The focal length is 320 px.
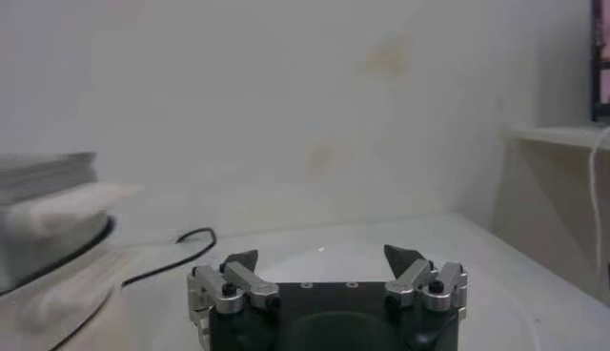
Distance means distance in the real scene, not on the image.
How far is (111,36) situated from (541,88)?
2.727ft

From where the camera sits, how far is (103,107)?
1.971ft

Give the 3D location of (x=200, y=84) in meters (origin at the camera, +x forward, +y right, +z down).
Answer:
(0.585, -0.200, -0.182)

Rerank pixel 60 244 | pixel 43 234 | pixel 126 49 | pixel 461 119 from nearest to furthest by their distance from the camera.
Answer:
pixel 43 234
pixel 60 244
pixel 126 49
pixel 461 119

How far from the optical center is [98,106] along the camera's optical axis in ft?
1.970

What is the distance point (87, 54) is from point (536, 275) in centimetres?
80.5

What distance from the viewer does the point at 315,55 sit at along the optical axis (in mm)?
585

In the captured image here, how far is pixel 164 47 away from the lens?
0.567 metres

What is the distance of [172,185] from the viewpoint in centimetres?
62.6

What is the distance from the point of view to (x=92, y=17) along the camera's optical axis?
552mm

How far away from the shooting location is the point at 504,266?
1.423ft

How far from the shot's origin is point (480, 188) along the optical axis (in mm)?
662

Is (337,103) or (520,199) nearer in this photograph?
(337,103)

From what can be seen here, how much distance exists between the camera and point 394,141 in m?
0.629

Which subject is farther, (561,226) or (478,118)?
(561,226)

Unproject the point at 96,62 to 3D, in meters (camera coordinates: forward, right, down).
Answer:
(0.575, -0.390, -0.220)

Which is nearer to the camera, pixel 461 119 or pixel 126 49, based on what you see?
pixel 126 49

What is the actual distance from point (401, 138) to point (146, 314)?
0.527 meters

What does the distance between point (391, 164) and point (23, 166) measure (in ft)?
1.845

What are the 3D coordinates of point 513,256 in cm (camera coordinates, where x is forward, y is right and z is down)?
(46.0, 30.5, 11.0)

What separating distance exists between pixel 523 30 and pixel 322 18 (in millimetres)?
391

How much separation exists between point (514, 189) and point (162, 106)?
74.0cm

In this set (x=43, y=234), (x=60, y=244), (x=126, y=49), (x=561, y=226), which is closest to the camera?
(x=43, y=234)
